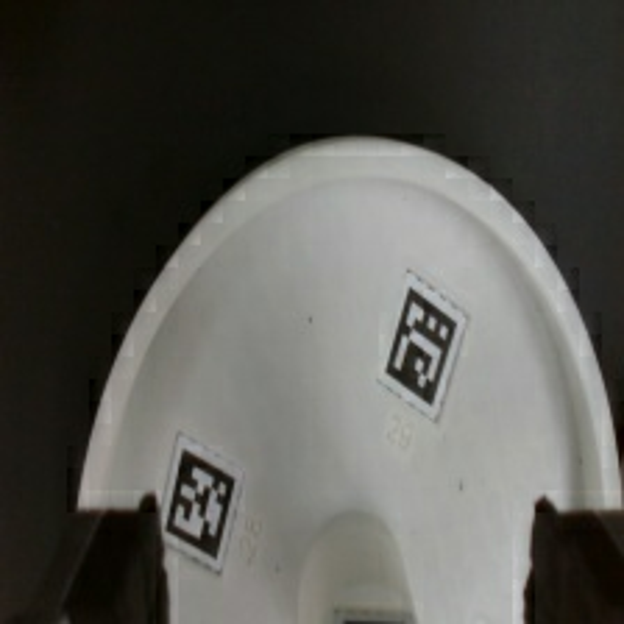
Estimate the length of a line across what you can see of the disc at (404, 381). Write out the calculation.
Actual span ~ 17.0 cm
Opposite edges: (110, 381), (600, 381)
Span in pixels = 600 - 110 = 490 px
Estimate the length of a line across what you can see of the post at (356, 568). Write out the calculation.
Actual span ~ 3.8 cm
Opposite edges: (302, 568), (402, 568)
Span in pixels = 402 - 302 = 100 px
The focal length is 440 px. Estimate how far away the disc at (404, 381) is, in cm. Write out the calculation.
Distance from the camera = focal length * actual span / span in pixels = 440 * 17.0 / 490 = 15.3 cm
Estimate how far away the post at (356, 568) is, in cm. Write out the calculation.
Distance from the camera = focal length * actual span / span in pixels = 440 * 3.8 / 100 = 16.7 cm
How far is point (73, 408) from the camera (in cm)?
15.7
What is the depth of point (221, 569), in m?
0.168
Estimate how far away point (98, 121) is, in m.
0.145
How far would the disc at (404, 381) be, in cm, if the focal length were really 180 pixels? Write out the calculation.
Distance from the camera = focal length * actual span / span in pixels = 180 * 17.0 / 490 = 6.2 cm
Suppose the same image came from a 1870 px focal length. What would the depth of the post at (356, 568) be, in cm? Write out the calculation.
Distance from the camera = focal length * actual span / span in pixels = 1870 * 3.8 / 100 = 71.1 cm
